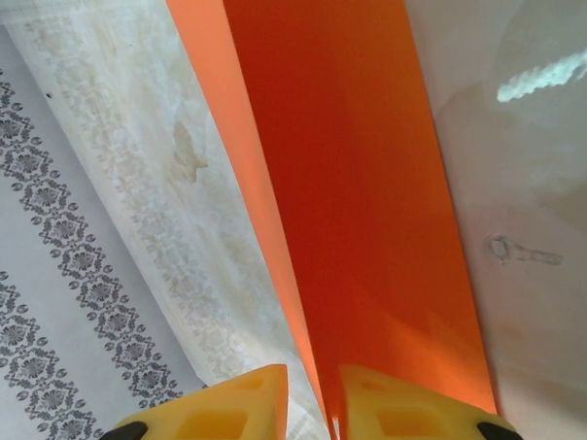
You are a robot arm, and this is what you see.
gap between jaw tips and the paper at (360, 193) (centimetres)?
Estimated at 5 centimetres.

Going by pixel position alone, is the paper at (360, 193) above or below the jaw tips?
The paper at (360, 193) appears above the jaw tips in the picture.

